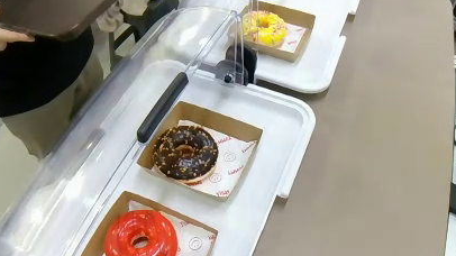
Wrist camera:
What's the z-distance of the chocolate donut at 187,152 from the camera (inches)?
Approx. 22.4 in
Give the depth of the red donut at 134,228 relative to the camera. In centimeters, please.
Approx. 48.5 cm
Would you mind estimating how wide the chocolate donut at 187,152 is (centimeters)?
Approx. 9.0 cm
